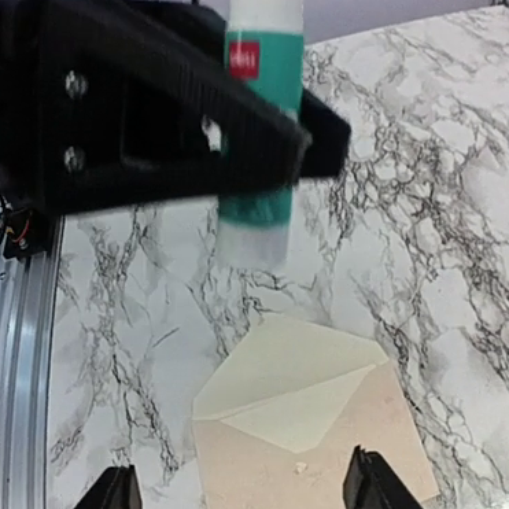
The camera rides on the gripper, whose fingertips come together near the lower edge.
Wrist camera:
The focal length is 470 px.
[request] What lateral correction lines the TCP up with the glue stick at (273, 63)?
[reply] right 1.0 centimetres
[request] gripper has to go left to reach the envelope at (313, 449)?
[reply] no
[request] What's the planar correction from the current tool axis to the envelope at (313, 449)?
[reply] right 6.3 centimetres / down 18.2 centimetres
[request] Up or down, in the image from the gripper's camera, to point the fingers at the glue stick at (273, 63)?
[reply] up
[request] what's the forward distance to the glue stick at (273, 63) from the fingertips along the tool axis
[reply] approximately 4.7 centimetres
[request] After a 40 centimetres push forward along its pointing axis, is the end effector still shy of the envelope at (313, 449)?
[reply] no
